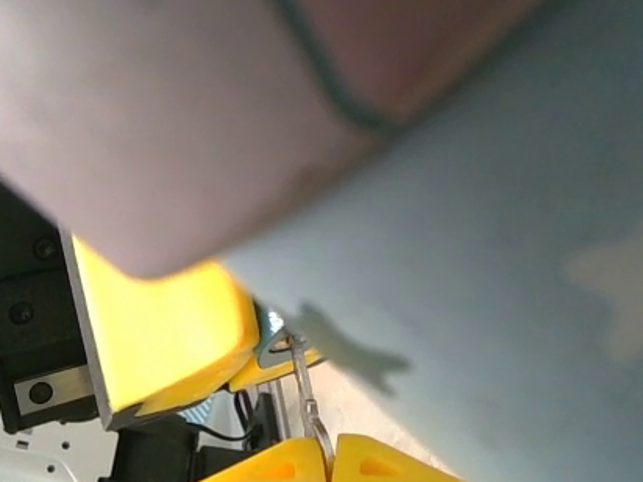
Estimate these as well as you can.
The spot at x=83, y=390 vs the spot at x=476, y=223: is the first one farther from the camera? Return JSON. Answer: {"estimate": true}
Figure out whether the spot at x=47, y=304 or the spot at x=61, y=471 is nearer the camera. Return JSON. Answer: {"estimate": "spot at x=47, y=304"}
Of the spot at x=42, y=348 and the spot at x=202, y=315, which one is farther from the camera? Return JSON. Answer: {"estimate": "spot at x=42, y=348"}
